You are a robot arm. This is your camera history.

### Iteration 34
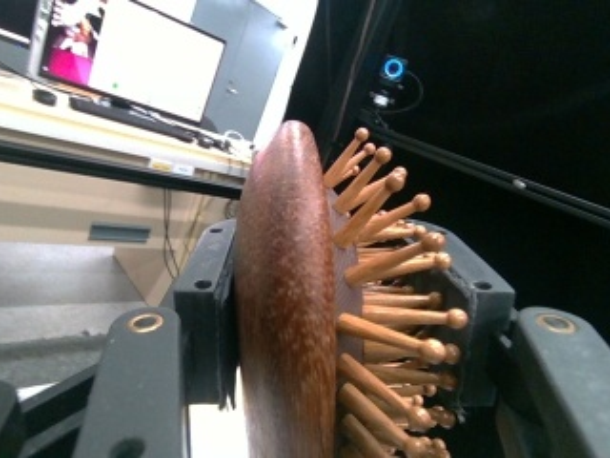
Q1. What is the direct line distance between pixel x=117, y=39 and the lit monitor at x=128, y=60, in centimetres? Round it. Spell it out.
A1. Eight centimetres

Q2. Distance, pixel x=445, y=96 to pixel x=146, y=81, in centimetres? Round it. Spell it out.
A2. One hundred eight centimetres

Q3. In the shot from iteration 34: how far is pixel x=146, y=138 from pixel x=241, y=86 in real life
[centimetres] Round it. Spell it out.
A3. Three hundred seventy-four centimetres


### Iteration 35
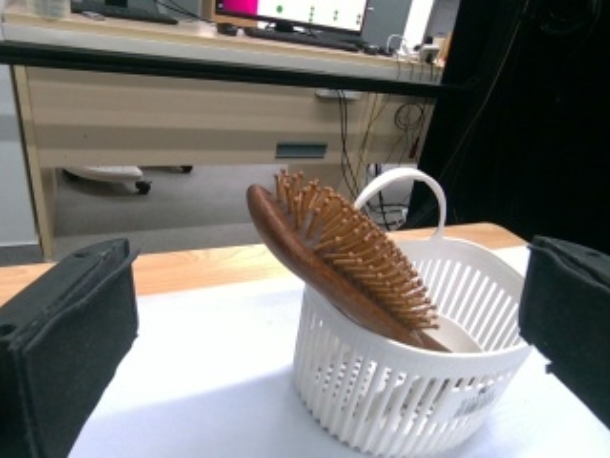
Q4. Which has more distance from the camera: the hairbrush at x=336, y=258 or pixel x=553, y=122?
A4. Pixel x=553, y=122

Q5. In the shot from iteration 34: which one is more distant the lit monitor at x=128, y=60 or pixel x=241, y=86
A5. Pixel x=241, y=86

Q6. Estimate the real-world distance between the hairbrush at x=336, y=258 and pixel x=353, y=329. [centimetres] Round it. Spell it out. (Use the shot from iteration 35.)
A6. Five centimetres


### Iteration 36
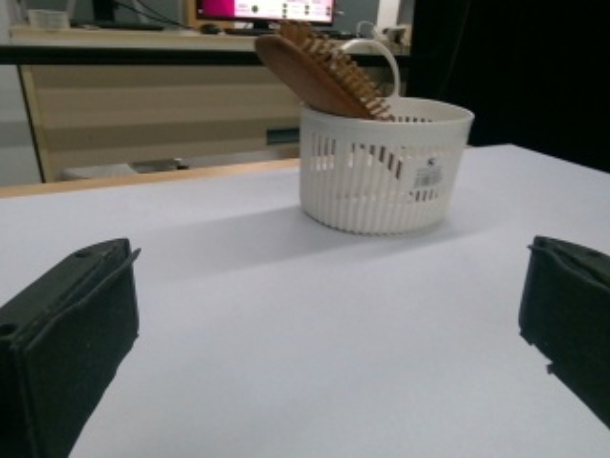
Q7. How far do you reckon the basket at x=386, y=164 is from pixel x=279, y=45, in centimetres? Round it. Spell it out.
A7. Twelve centimetres

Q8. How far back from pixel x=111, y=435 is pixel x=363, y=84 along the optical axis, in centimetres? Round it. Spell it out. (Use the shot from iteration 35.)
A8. Ninety-four centimetres

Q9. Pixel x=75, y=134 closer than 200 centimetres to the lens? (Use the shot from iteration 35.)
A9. Yes

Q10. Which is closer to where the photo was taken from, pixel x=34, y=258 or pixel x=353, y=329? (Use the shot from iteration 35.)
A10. Pixel x=353, y=329

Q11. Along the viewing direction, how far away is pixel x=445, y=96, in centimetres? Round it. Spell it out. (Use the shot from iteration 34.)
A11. One hundred thirty centimetres

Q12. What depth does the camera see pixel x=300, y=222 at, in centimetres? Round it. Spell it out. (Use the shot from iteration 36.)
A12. Thirty-nine centimetres

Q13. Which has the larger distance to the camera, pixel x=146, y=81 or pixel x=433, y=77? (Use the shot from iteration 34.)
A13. Pixel x=146, y=81

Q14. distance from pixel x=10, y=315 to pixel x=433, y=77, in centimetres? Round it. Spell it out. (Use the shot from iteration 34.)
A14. One hundred sixty-two centimetres

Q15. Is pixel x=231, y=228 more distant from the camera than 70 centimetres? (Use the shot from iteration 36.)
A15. No

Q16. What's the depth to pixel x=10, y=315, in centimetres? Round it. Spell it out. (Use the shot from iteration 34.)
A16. One hundred thirty-six centimetres

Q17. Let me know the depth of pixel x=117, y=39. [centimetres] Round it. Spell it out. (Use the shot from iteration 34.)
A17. One hundred forty-four centimetres

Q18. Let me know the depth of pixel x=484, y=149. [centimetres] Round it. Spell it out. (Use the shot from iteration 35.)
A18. One hundred forty-four centimetres

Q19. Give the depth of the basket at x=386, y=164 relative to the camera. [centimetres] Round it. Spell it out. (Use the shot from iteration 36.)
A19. Thirty-four centimetres

